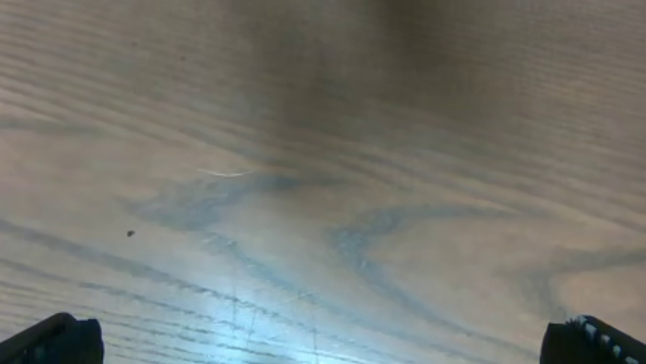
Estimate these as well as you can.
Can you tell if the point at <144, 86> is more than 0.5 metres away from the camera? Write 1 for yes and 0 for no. 0
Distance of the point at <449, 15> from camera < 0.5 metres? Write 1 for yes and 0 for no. 1
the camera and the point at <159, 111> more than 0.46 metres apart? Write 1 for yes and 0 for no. 0
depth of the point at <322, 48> approx. 0.28 metres
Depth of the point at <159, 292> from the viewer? approx. 0.28 metres
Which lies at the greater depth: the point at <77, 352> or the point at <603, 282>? the point at <603, 282>
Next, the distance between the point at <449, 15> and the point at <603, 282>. approx. 0.18 metres
